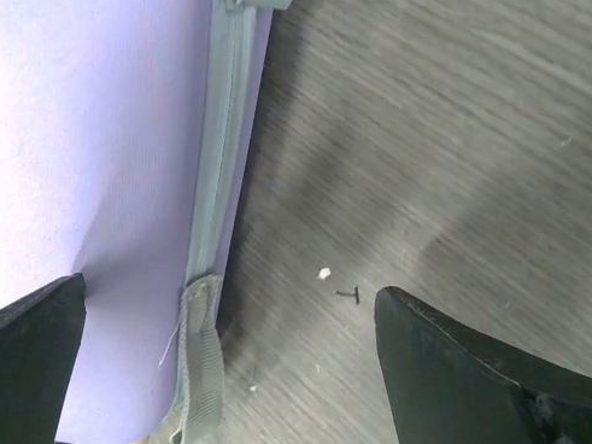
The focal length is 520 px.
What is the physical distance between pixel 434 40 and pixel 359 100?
1.10 inches

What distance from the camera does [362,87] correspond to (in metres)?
0.171

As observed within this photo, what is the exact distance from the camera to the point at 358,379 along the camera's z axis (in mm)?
190

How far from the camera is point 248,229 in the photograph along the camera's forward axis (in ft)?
0.657

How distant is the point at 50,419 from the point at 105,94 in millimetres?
83

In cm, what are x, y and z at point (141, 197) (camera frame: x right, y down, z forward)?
(-4.4, -0.7, 14.5)

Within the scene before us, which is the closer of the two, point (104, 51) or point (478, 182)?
point (104, 51)

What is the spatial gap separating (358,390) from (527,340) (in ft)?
0.197

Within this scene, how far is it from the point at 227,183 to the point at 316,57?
0.052 meters

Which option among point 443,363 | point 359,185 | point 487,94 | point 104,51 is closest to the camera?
point 443,363

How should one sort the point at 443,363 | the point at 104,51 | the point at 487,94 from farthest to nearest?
the point at 487,94
the point at 104,51
the point at 443,363

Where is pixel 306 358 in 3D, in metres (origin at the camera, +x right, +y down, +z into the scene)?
(0.004, 0.052, 0.199)

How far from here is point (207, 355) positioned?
0.183 metres

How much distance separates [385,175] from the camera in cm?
17.3

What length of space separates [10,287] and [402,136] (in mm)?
129

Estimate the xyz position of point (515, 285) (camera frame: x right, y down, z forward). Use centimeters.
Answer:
(6.4, 1.9, 16.2)

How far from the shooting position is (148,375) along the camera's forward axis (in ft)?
0.544

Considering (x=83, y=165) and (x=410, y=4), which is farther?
(x=410, y=4)

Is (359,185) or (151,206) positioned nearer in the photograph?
(151,206)

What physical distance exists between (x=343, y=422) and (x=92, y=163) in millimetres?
131

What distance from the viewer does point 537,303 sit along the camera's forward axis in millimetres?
160

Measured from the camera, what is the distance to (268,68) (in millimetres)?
184

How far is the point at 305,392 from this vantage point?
202 millimetres
